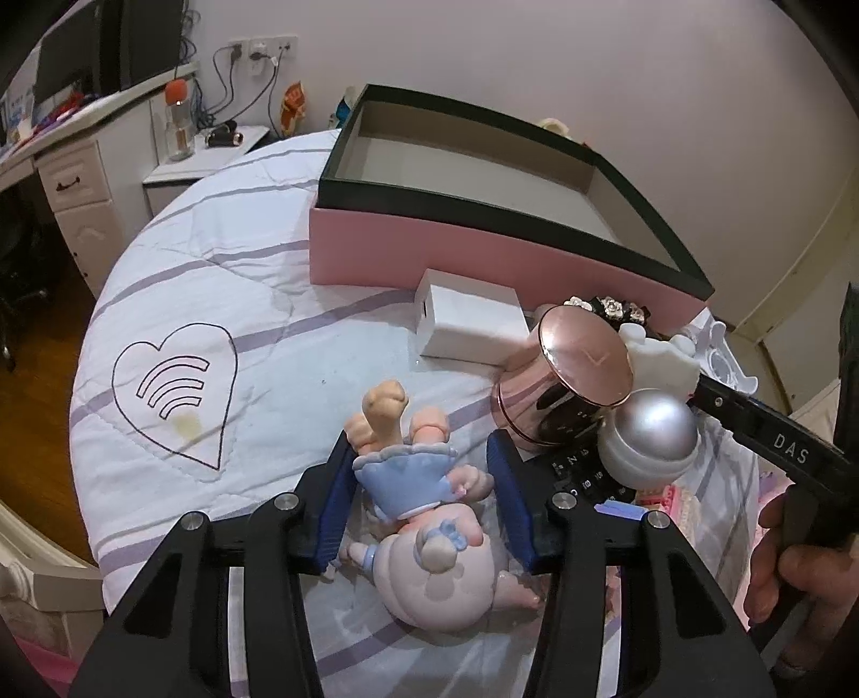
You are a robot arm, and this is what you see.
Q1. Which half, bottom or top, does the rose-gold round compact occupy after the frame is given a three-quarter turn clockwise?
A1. Top.

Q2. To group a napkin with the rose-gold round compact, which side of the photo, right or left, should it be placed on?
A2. Right.

